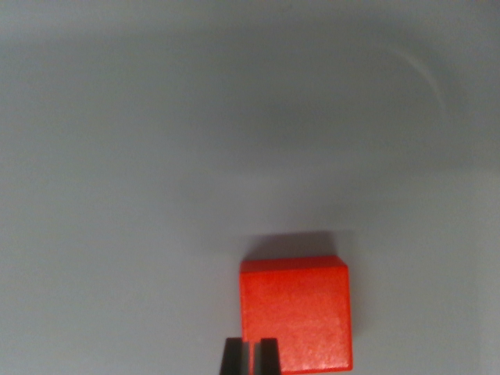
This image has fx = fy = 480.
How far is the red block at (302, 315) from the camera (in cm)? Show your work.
Actual span ≈ 4.4 cm
Endpoints: (242, 319), (349, 313)
Apparent span = sqrt((349 - 242)^2 + (319 - 313)^2) = 107 px
Depth = focal length * actual span / apparent span = 480 * 4.4 / 107 = 19.7 cm
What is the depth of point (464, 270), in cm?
22.0
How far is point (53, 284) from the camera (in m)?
0.21
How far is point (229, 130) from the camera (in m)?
0.21
